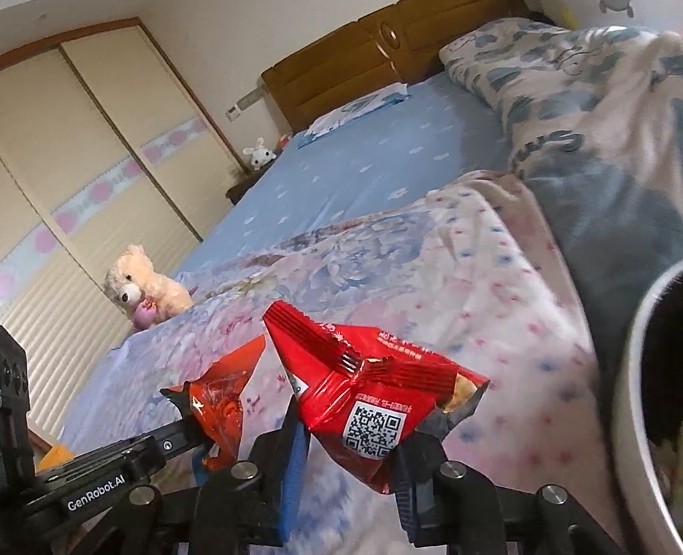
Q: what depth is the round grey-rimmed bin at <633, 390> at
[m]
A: 0.095 metres.
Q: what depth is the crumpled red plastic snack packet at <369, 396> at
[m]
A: 0.093 metres.
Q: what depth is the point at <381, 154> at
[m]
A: 0.960 metres.
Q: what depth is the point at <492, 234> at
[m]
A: 0.275 metres.
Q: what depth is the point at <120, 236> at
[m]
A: 1.578 metres.
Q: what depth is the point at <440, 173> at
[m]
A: 0.649 metres.
